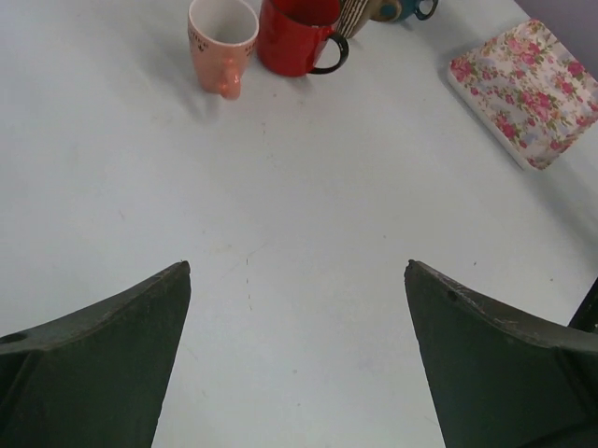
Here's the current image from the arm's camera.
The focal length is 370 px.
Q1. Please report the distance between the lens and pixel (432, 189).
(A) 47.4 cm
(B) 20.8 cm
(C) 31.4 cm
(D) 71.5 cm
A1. A

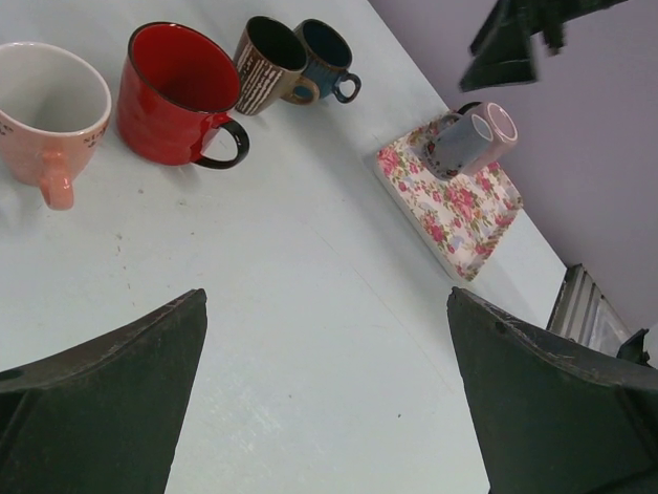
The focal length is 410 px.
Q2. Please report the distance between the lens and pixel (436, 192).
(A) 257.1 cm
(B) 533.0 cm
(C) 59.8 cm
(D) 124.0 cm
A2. C

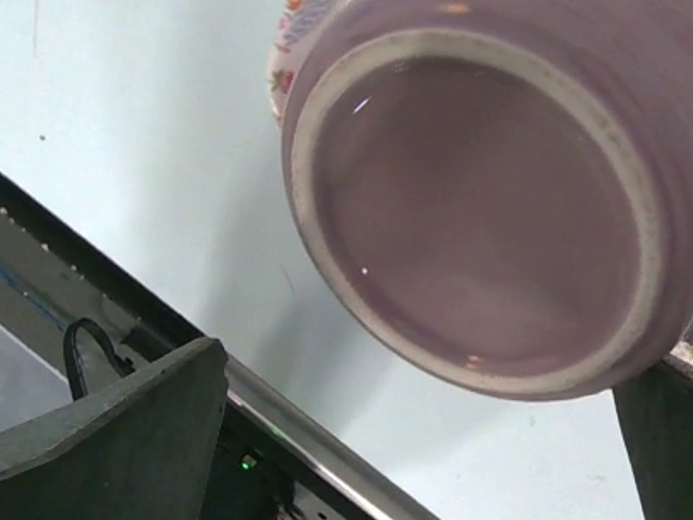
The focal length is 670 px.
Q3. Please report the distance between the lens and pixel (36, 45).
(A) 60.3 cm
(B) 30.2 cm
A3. B

